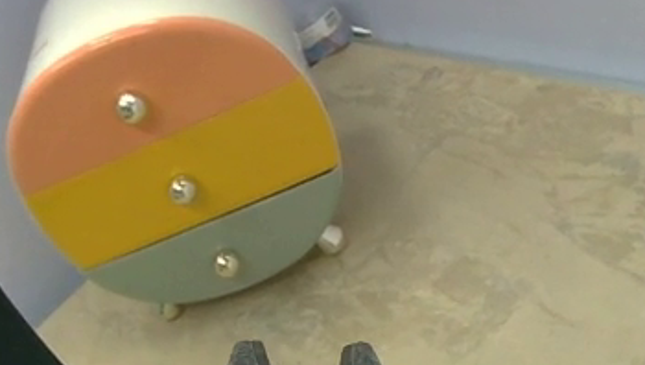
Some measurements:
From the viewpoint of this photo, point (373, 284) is 63.3 centimeters away.
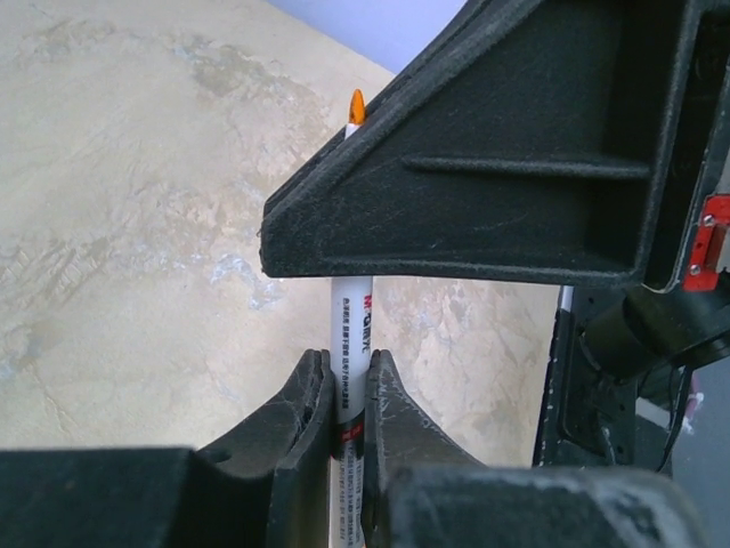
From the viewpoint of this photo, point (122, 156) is 40.7 centimeters away.
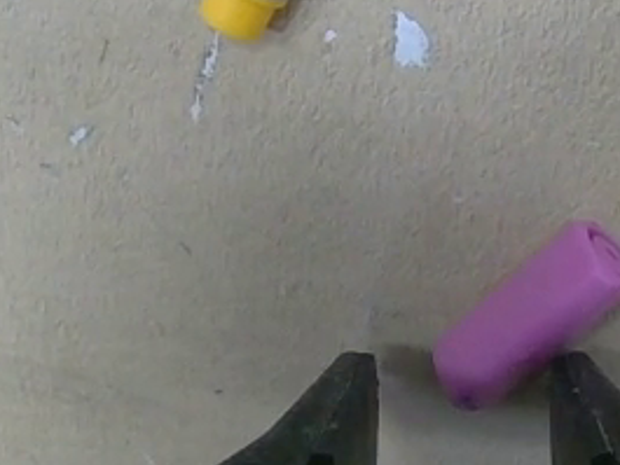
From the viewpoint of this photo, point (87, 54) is 15.2 centimeters away.
